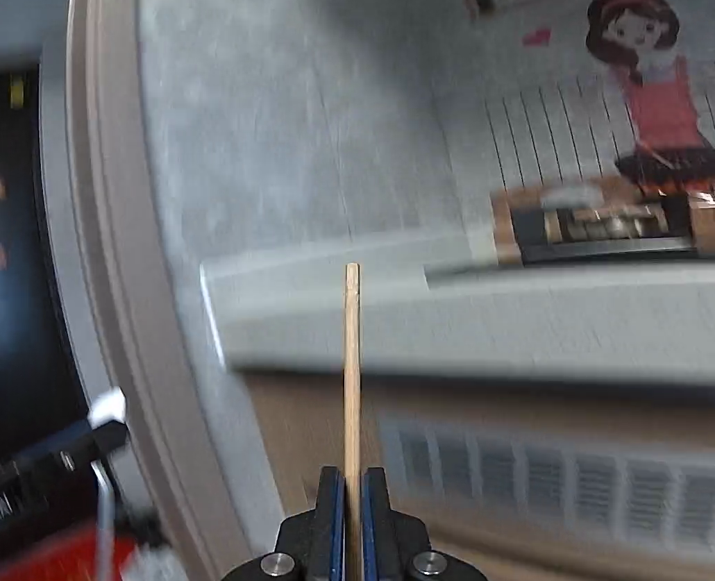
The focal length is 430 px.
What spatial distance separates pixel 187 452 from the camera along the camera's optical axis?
15.93 inches

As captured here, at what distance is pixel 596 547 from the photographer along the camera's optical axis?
22.3cm

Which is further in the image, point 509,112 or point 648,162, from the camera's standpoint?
point 509,112

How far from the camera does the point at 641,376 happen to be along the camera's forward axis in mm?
181

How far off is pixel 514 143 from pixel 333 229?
43.0cm

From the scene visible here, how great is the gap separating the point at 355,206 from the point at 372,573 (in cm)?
60.7

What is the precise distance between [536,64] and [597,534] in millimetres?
796

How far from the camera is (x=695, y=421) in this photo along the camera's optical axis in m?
0.177

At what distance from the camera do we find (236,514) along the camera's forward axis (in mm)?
434

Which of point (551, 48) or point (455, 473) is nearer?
point (455, 473)

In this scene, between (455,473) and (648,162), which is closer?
(455,473)

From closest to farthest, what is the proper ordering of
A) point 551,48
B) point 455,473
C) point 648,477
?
point 648,477
point 455,473
point 551,48

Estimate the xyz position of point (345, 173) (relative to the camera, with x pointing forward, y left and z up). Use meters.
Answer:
(0.640, 0.018, 0.180)

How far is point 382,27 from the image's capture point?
0.760 meters

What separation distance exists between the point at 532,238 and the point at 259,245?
1.069ft

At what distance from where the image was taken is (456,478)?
302 millimetres

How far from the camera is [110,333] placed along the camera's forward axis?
1.469 feet

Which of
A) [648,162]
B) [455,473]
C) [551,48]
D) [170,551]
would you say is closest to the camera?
[455,473]

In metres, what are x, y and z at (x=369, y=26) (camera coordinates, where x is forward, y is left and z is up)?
(0.731, -0.025, 0.531)

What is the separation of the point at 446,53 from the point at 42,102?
1.682 meters

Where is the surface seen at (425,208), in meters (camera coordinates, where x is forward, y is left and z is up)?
(0.789, -0.127, 0.156)

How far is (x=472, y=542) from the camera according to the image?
0.303 m

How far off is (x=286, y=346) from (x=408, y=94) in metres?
0.632
